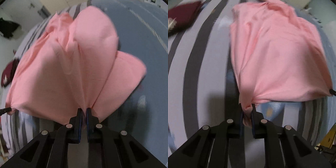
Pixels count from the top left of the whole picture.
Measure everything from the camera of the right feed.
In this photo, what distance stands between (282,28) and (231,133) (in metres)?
0.272

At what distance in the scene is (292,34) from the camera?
0.187 meters

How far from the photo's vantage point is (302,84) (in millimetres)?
159

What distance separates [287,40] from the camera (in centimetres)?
17.4

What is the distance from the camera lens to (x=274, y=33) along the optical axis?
0.169 m

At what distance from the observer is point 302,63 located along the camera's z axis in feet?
0.557

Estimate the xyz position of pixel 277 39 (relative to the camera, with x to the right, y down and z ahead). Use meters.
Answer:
(0.062, -0.106, 0.165)

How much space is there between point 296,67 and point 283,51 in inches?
1.82

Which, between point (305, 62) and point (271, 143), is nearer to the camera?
point (271, 143)

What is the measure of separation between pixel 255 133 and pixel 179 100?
0.183 meters

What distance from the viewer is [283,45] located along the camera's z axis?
0.542 ft

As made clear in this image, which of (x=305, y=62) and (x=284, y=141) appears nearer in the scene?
(x=284, y=141)

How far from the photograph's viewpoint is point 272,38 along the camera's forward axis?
0.163 meters

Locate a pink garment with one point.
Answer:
(274, 51)

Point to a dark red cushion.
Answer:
(171,22)

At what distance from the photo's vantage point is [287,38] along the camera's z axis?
0.176m

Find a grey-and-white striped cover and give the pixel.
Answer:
[190, 64]

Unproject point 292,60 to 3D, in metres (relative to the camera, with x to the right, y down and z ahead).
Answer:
(0.095, -0.055, 0.165)
